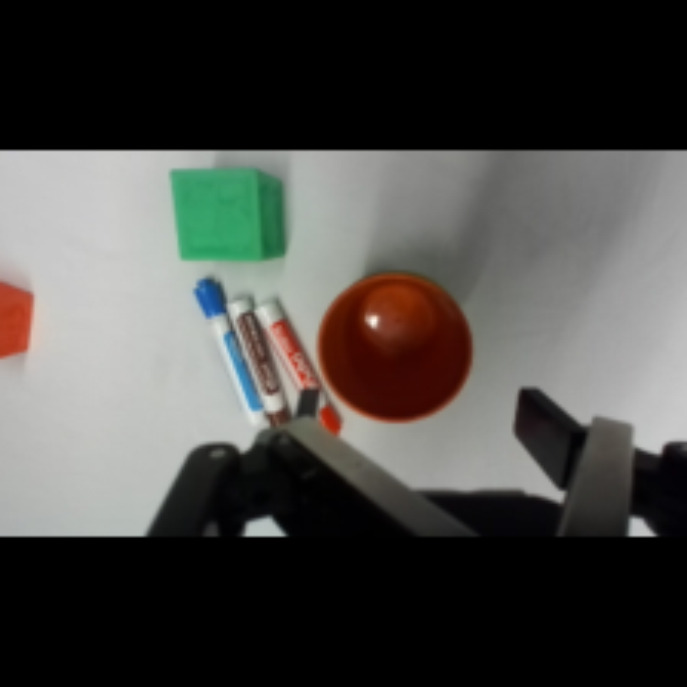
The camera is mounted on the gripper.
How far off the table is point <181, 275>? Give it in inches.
0.0 inches
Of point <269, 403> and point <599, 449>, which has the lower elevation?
Point <269, 403>
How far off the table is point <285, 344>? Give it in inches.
0.6 inches
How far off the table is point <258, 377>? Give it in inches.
0.7 inches
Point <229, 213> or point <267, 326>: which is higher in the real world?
Point <229, 213>
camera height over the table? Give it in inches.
11.2 inches
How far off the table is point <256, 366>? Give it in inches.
0.7 inches
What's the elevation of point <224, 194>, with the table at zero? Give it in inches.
2.0 inches
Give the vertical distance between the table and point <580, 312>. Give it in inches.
0.0 inches
